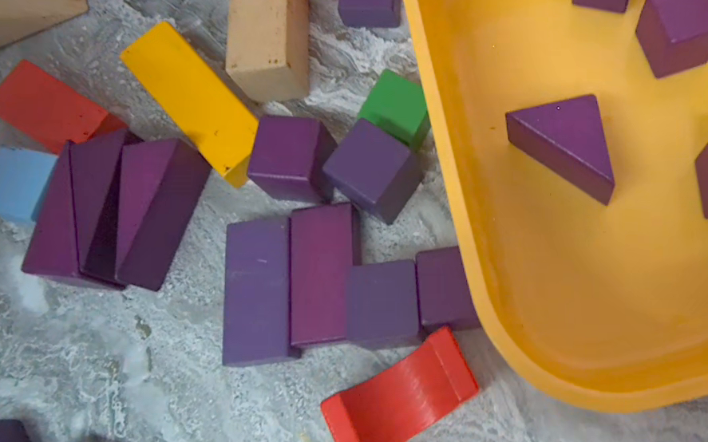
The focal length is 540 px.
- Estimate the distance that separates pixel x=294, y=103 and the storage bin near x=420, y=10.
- ~100mm.
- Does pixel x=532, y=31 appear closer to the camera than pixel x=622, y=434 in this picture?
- No.
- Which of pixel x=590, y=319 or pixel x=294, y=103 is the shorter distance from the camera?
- Pixel x=590, y=319.
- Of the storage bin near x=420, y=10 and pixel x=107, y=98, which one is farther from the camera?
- Pixel x=107, y=98.
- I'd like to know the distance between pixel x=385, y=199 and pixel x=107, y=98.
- ~171mm.
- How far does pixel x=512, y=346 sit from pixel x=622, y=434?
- ~86mm.
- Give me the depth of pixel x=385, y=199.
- ~245mm.
